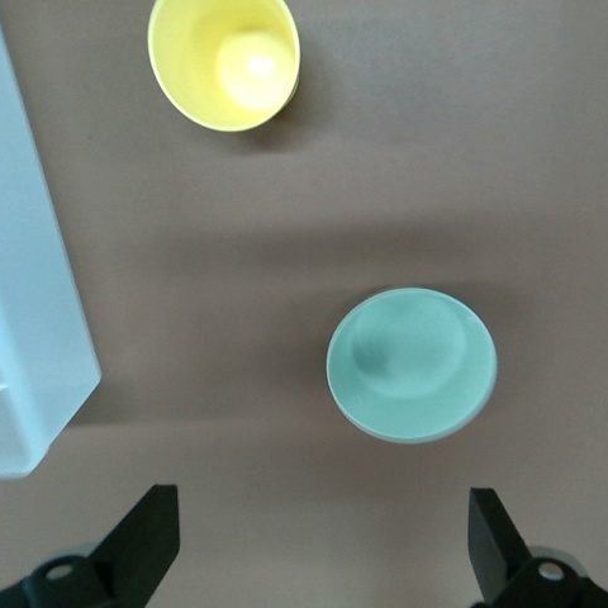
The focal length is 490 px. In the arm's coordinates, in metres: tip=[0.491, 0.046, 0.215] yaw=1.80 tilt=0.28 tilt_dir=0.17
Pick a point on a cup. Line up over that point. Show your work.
Cup: pixel (224, 56)
Where the gripper would land: (347, 285)
Gap right in the picture: about -0.073 m
Gap up in the picture: about 0.157 m
Picture right, in the arm's axes = (cos(yaw), sin(yaw)) = (cos(1.80), sin(1.80)) = (-0.227, 0.974)
Picture up, in the arm's axes = (-sin(yaw), cos(yaw)) = (-0.974, -0.227)
Move = gap right * picture right + gap up * picture up = -0.073 * (-0.227, 0.974) + 0.157 * (-0.974, -0.227) = (-0.136, -0.107) m
New position = tip + move = (0.491, 0.046) + (-0.136, -0.107) = (0.355, -0.061) m
Length of the move = sqrt((-0.136)^2 + (-0.107)^2) = 0.173 m
Lined up before moving (within 0.02 m)? 0.173 >= 0.02, so no
